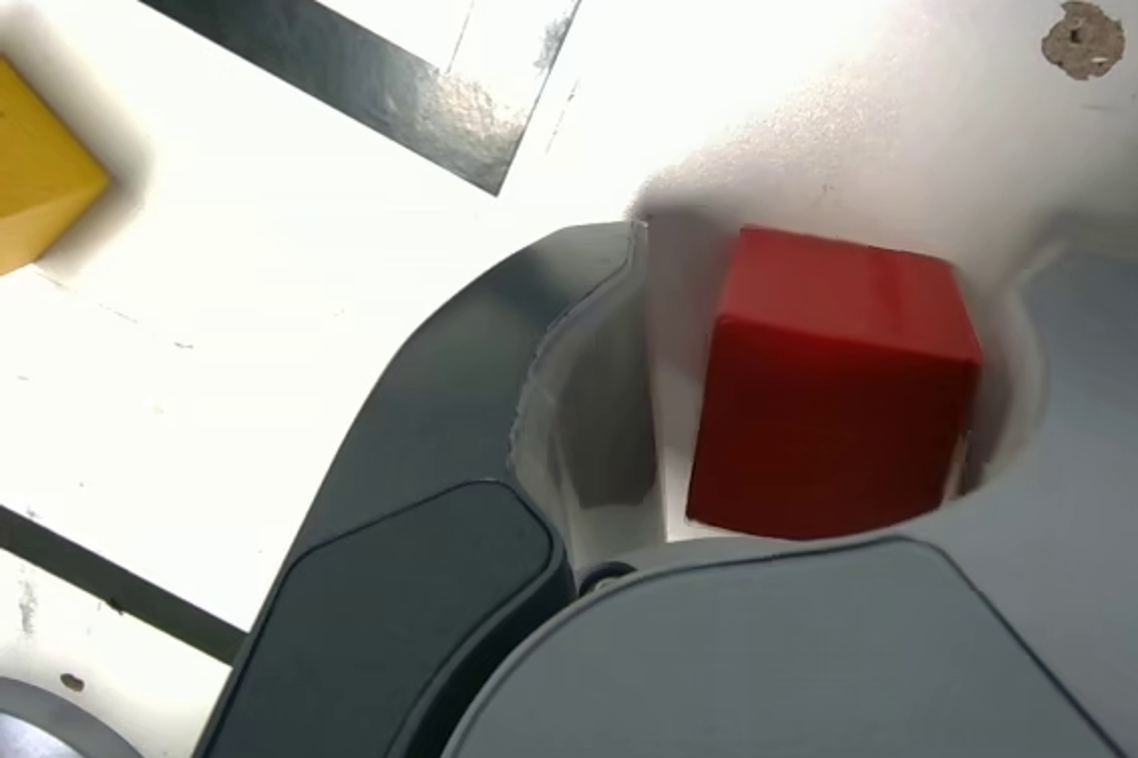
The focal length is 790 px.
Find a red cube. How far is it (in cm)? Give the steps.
Location: (847, 360)
Opposite edges: (708, 373), (968, 415)
Size in pixels = sqrt((968 - 708)^2 + (415 - 373)^2) = 263 px
Actual size ≈ 3.8 cm
Distance from the camera = focal length * actual size / size in pixels = 790 * 3.8 / 263 = 11.4 cm
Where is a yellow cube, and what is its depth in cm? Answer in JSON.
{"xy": [51, 179], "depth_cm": 16.3}
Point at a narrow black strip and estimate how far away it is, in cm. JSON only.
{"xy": [135, 598], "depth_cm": 24.2}
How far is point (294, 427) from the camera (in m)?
0.20
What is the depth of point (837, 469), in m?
0.12
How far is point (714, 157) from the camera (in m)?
0.15
